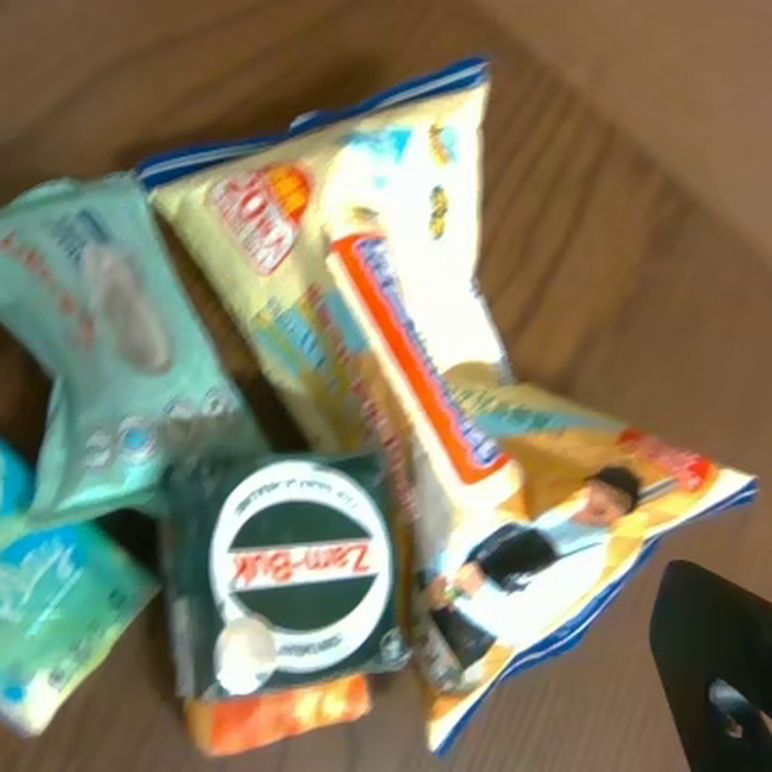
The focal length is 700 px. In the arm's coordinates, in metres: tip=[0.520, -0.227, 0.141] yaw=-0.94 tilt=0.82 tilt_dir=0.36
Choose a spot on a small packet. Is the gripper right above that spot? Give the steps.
Small packet: pixel (41, 590)
Where the gripper would land: (182, 637)
Offset right in the image ≈ -0.038 m
Offset up in the image ≈ 0.011 m
Image right, in the arm's axes = (cos(yaw), sin(yaw)) = (cos(-0.94), sin(-0.94)) = (0.590, -0.808)
Image up, in the arm's axes = (-sin(yaw), cos(yaw)) = (0.808, 0.590)
Move = offset right × image right + offset up × image up = -0.038 × (0.590, -0.808) + 0.011 × (0.808, 0.590) = (-0.014, 0.037) m
Target = tip + move = (0.520, -0.227) + (-0.014, 0.037) = (0.506, -0.190) m
Length of the move = √((-0.014)² + 0.037²) = 0.040 m
Lined up (within 0.02 m)? 0.040 ≥ 0.02, so no
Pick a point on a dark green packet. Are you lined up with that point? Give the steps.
Dark green packet: pixel (279, 560)
Where the gripper would land: (182, 637)
Offset right in the image ≈ 0.025 m
Offset up in the image ≈ 0.020 m
Image right, in the arm's axes = (cos(yaw), sin(yaw)) = (cos(-0.94), sin(-0.94)) = (0.590, -0.808)
Image up, in the arm's axes = (-sin(yaw), cos(yaw)) = (0.808, 0.590)
Move = offset right × image right + offset up × image up = 0.025 × (0.590, -0.808) + 0.020 × (0.808, 0.590) = (0.031, -0.008) m
Target = tip + move = (0.520, -0.227) + (0.031, -0.008) = (0.551, -0.235) m
Length of the move = √(0.031² + (-0.008)²) = 0.032 m
Lined up (within 0.02 m)? 0.032 ≥ 0.02, so no
